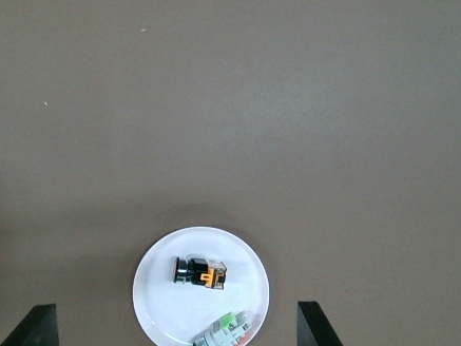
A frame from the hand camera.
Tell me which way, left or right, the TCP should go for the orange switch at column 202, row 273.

Right

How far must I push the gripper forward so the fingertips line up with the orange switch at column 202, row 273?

13.8 inches

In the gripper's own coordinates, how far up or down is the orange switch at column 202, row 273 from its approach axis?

Down by 4.9 inches

